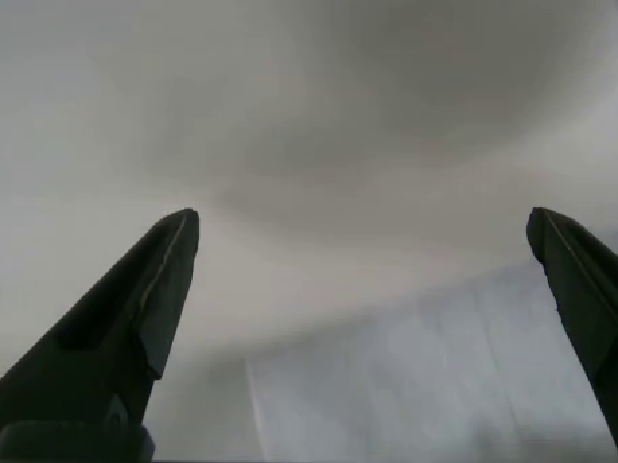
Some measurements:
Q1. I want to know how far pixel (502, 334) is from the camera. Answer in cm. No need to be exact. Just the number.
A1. 59

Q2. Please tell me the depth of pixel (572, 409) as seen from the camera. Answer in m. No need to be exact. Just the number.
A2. 0.52

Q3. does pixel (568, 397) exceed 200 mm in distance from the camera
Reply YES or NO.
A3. YES

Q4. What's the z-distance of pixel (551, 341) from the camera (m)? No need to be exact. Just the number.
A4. 0.54

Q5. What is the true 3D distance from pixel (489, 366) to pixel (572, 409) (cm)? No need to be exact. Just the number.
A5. 11

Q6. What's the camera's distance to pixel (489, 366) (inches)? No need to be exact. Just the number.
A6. 24

